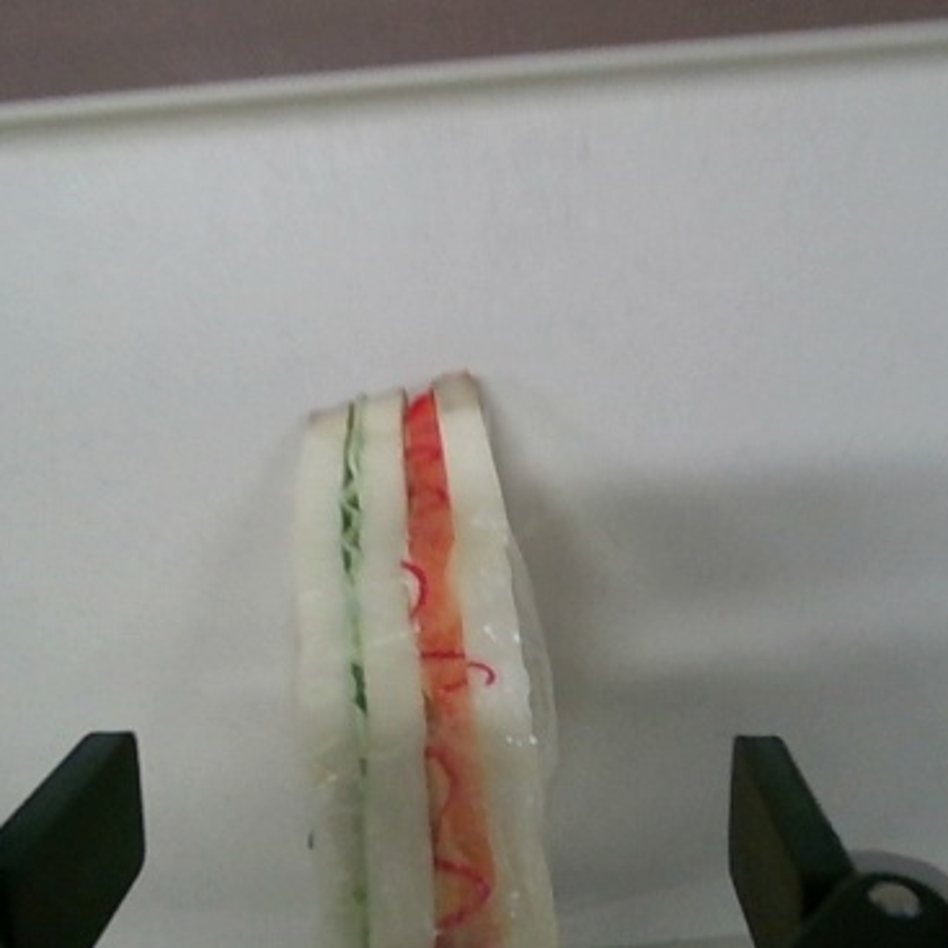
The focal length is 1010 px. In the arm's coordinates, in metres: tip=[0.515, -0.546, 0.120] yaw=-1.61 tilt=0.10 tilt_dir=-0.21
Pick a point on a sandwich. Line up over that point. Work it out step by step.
Sandwich: pixel (412, 688)
Going straight down, the gripper lands at: (457, 654)
Offset right in the image ~ -0.010 m
Offset up in the image ~ -0.006 m
Image right, in the arm's axes = (cos(yaw), sin(yaw)) = (cos(-1.61), sin(-1.61)) = (-0.039, -0.999)
Image up, in the arm's axes = (-sin(yaw), cos(yaw)) = (0.999, -0.039)
Move = offset right * image right + offset up * image up = -0.010 * (-0.039, -0.999) + (-0.006) * (0.999, -0.039) = (-0.006, 0.010) m
Target = tip + move = (0.515, -0.546) + (-0.006, 0.010) = (0.509, -0.536) m
Distance to move = sqrt((-0.006)**2 + 0.010**2) = 0.012 m
Lined up to begin with (within 0.02 m)? 0.012 < 0.02, so yes
